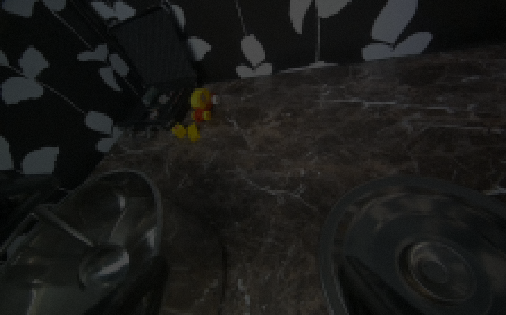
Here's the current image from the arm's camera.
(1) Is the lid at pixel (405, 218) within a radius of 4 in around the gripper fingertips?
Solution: No.
